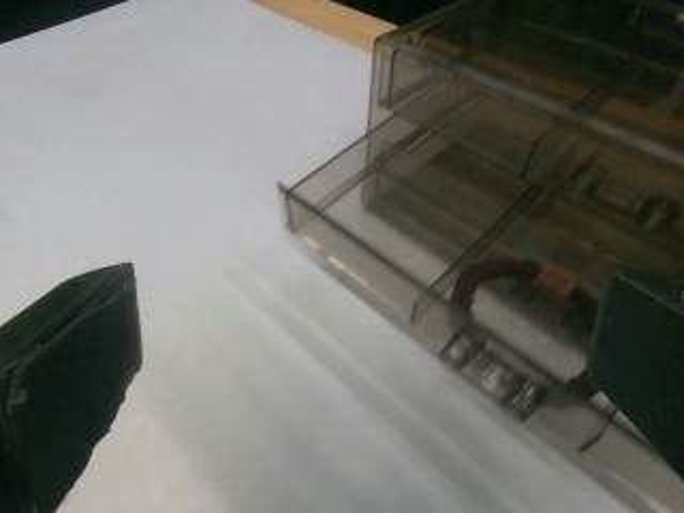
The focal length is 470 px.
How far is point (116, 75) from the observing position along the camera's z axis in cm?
38.9

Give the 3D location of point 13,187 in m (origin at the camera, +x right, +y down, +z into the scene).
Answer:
(-0.217, -0.046, 0.294)

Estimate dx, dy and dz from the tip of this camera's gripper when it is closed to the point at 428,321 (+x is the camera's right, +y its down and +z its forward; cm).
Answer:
(3.1, 1.9, 6.8)

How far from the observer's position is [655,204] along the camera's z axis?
0.532ft

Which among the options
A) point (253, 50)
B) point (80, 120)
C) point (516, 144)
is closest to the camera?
point (516, 144)

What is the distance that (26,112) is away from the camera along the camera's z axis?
1.156 feet

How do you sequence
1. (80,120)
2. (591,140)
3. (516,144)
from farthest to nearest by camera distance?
(80,120) → (516,144) → (591,140)

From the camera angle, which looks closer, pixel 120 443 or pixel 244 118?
pixel 120 443

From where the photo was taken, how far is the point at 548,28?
271 millimetres

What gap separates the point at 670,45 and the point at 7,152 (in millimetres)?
415

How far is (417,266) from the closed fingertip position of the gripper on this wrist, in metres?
0.148

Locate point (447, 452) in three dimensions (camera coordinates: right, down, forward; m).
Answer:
(0.043, 0.080, 0.192)

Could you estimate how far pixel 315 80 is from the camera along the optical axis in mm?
384

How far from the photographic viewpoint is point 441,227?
0.248 meters

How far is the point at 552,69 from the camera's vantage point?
27.9 cm

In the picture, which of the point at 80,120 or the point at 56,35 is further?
the point at 56,35

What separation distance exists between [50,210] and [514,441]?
0.944 feet

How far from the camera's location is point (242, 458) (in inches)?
7.41

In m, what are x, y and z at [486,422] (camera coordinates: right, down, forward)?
(0.061, 0.071, 0.201)

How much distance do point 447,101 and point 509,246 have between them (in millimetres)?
72

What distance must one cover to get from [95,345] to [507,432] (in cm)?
17.8

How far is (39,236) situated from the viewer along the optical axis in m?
0.266

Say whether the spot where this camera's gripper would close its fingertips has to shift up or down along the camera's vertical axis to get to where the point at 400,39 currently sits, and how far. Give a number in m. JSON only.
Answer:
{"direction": "up", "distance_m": 0.101}

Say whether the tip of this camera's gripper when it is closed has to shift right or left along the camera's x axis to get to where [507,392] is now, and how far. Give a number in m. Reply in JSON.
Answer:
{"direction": "right", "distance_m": 0.053}

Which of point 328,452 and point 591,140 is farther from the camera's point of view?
point 328,452

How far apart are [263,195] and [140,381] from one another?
0.135 metres

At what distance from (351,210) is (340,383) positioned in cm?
11.2
